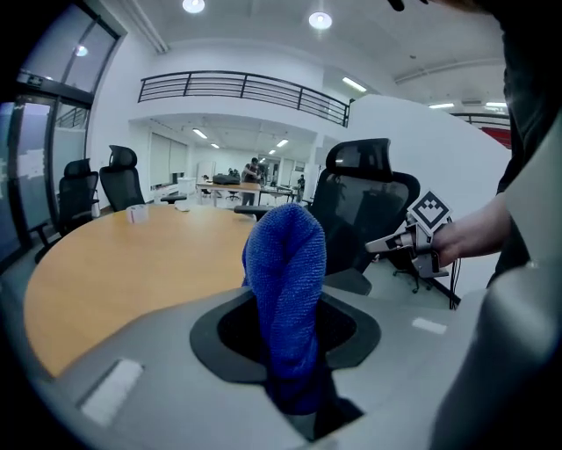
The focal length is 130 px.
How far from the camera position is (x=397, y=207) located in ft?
1.209

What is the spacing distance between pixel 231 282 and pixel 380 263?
2.314 meters

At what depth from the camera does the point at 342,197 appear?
0.586m

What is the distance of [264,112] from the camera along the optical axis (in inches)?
107.52

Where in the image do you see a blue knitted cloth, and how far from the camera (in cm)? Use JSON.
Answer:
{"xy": [285, 264], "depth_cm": 8.0}

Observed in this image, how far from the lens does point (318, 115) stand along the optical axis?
3079mm

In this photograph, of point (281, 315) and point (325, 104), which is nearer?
point (281, 315)

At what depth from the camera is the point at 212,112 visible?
7.980 ft

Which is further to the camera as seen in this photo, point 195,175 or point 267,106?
point 195,175

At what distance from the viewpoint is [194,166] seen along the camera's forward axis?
5.405 m

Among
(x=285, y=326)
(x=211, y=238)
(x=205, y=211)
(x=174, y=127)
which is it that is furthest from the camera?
(x=174, y=127)

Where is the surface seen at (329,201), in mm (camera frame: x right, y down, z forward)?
(238, -99, 651)

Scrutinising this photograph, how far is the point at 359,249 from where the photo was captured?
0.462m

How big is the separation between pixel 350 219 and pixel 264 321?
0.548m

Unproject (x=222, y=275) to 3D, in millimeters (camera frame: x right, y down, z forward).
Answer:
(-155, 140, 308)

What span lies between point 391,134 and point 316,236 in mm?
3396

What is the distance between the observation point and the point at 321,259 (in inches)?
2.98

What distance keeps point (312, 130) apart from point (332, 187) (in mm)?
3366
